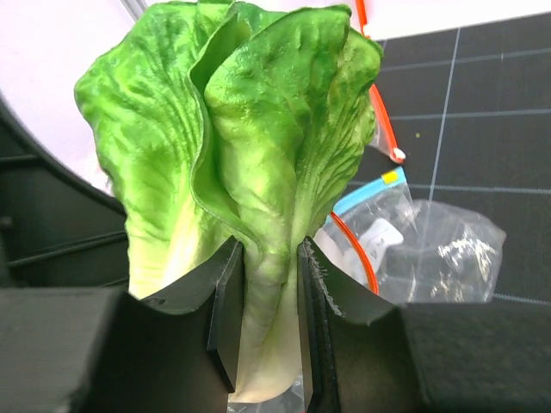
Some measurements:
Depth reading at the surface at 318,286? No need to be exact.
9cm
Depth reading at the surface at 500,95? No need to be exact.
38cm
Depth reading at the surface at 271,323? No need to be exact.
13cm
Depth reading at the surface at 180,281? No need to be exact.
9cm
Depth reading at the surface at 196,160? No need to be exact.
11cm
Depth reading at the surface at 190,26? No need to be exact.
13cm
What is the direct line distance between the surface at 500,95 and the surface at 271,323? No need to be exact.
40cm
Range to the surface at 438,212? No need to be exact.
31cm
